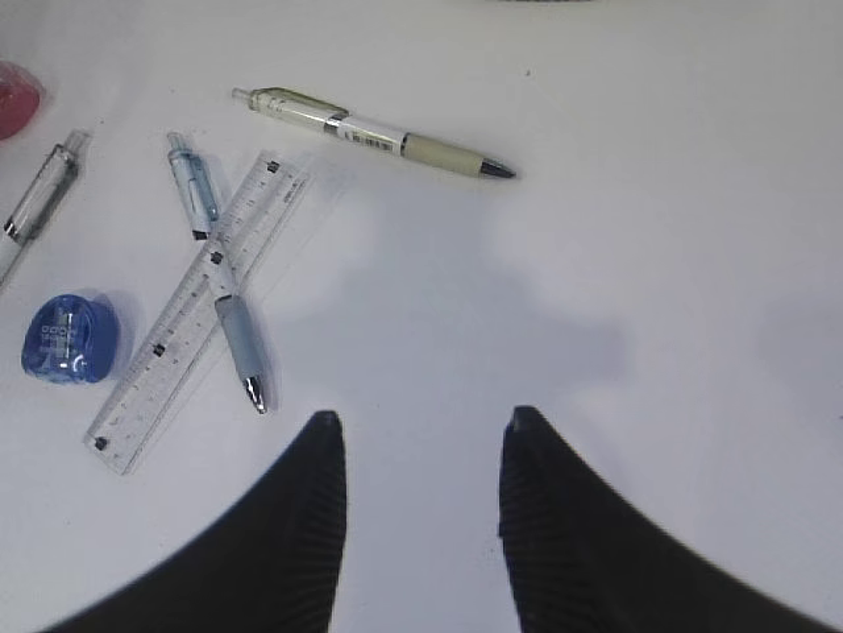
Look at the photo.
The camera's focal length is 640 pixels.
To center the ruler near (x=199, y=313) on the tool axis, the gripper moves 99 mm to the left and 62 mm down.
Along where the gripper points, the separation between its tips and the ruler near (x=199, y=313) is 175 mm.
